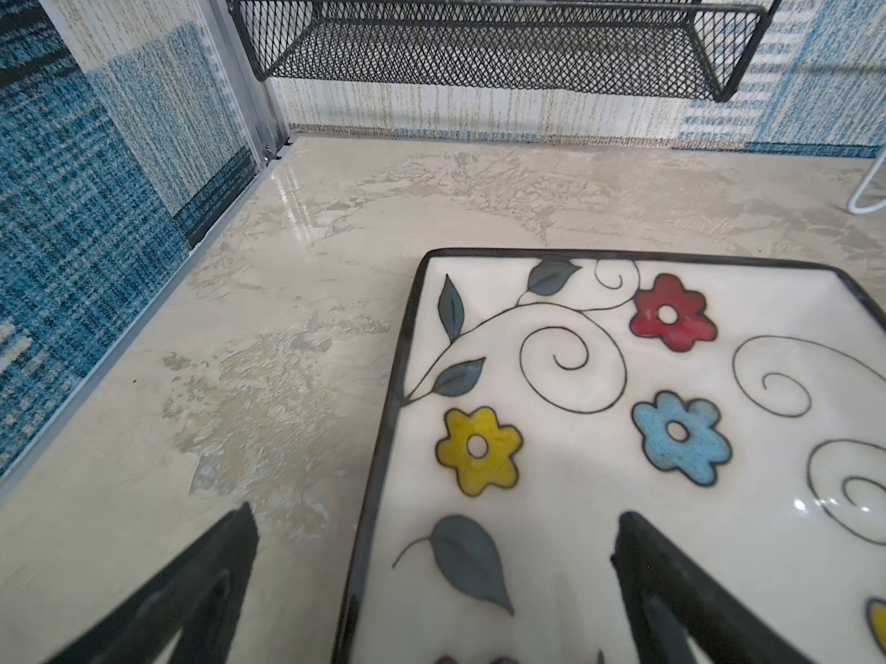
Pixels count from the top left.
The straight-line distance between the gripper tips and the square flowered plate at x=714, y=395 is 13.4 cm.
